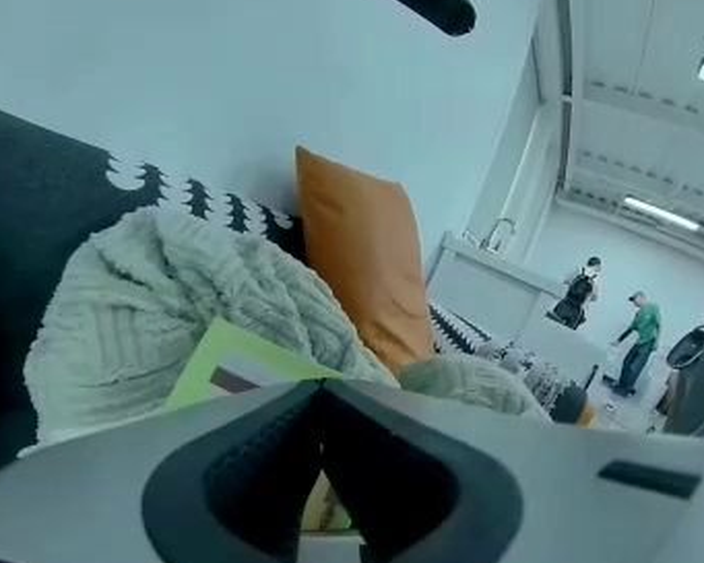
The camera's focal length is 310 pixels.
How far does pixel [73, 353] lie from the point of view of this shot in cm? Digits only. 19.8
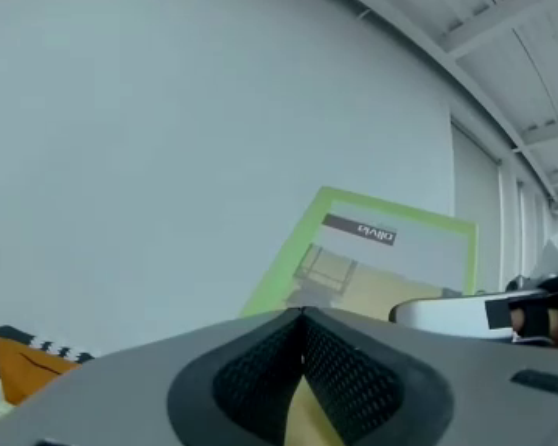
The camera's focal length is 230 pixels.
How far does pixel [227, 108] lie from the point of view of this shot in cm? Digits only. 83.9
